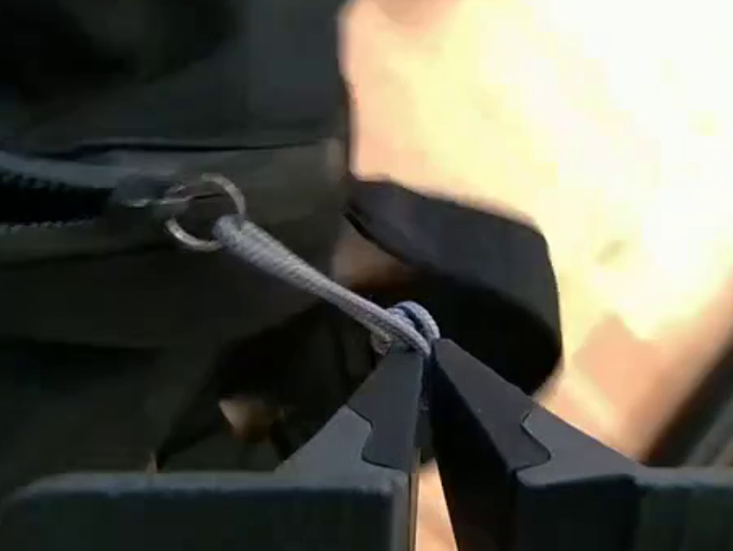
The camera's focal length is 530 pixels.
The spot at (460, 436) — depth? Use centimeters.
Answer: 7.8 cm.
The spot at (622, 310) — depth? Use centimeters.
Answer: 24.1 cm.
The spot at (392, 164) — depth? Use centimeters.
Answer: 19.9 cm.
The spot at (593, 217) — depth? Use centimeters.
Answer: 22.8 cm.
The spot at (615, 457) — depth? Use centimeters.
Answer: 6.0 cm.
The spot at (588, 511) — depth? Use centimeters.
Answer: 4.2 cm.
